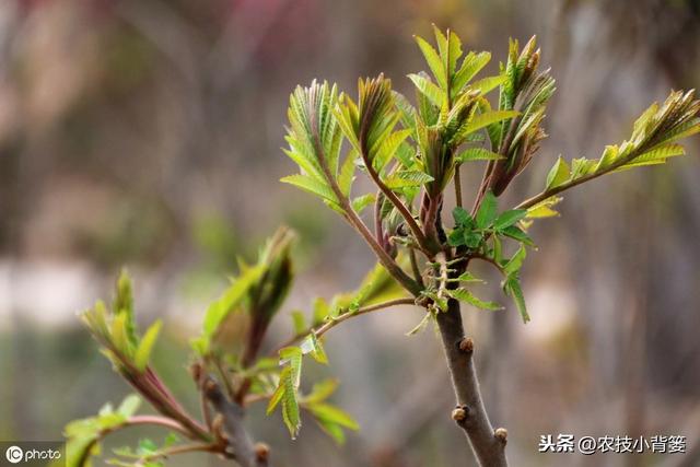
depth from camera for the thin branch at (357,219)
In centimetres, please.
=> 59.9
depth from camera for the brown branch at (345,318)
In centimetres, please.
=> 59.5
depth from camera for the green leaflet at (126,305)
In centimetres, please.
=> 75.6
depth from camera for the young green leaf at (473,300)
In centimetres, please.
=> 57.4
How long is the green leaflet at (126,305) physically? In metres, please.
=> 0.043
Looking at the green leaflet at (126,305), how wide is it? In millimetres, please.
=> 12
